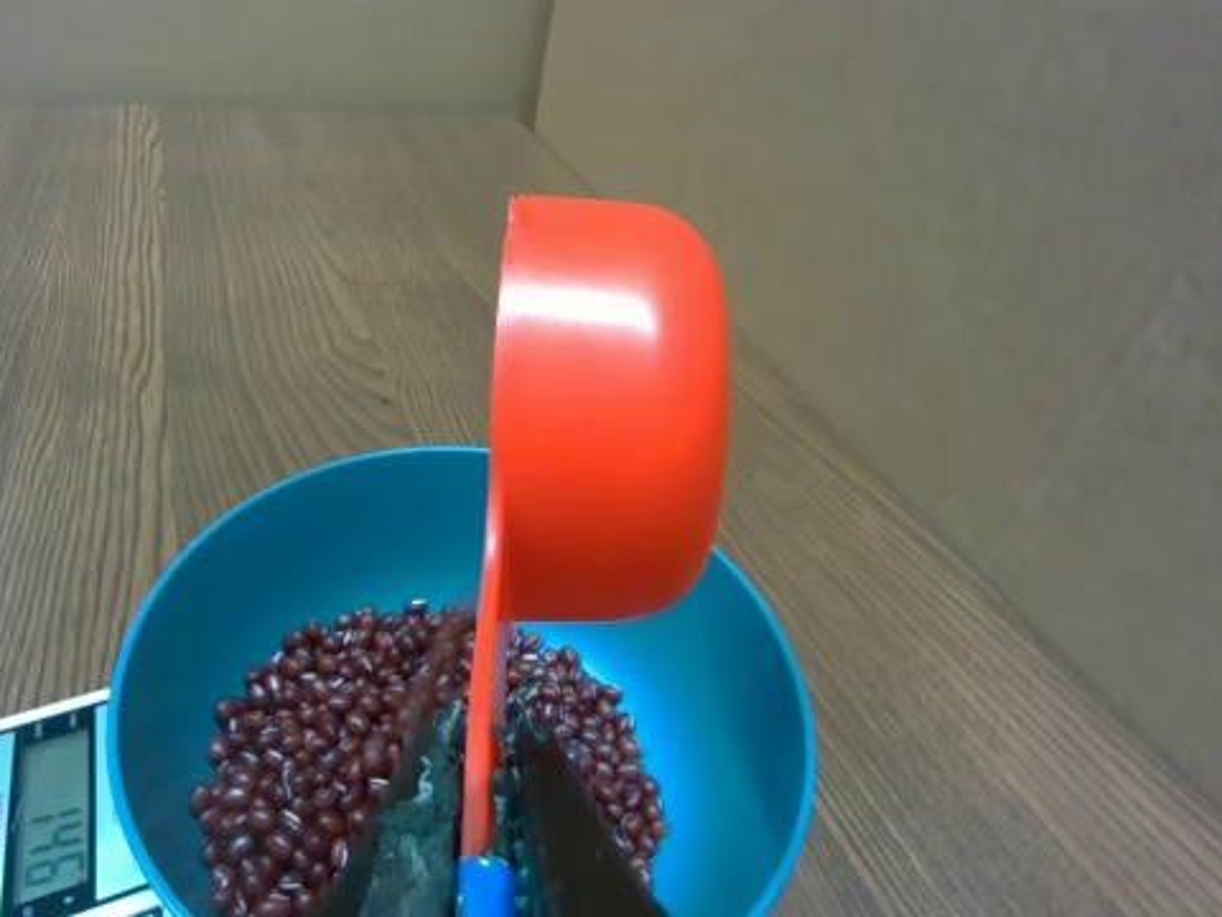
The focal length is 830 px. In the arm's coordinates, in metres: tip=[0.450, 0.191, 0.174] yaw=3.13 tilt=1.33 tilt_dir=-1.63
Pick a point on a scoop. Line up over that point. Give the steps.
Scoop: at (607, 406)
Spot straight below the gripper: below the image
Gap right in the image: about 0.006 m
Gap up in the image: about 0.023 m
Image right, in the arm's axes = (cos(yaw), sin(yaw)) = (cos(3.13), sin(3.13)) = (-1.000, 0.012)
Image up, in the arm's axes = (-sin(yaw), cos(yaw)) = (-0.012, -1.000)
Move = gap right * image right + gap up * image up = 0.006 * (-1.000, 0.012) + 0.023 * (-0.012, -1.000) = (-0.006, -0.023) m
Target = tip + move = (0.450, 0.191) + (-0.006, -0.023) = (0.444, 0.168) m
Distance to move = sqrt((-0.006)^2 + (-0.023)^2) = 0.024 m
Lined up to begin with (within 0.02 m)? 0.024 >= 0.02, so no
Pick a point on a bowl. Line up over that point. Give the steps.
Bowl: at (757, 689)
Spot straight below the gripper: below the image
Gap right in the image: about 0.083 m
Gap up in the image: about 0.082 m
Image right, in the arm's axes = (cos(yaw), sin(yaw)) = (cos(3.13), sin(3.13)) = (-1.000, 0.012)
Image up, in the arm's axes = (-sin(yaw), cos(yaw)) = (-0.012, -1.000)
Move = gap right * image right + gap up * image up = 0.083 * (-1.000, 0.012) + 0.082 * (-0.012, -1.000) = (-0.084, -0.081) m
Target = tip + move = (0.450, 0.191) + (-0.084, -0.081) = (0.366, 0.110) m
Distance to move = sqrt((-0.084)^2 + (-0.081)^2) = 0.117 m
Lined up to begin with (within 0.02 m)? 0.117 >= 0.02, so no
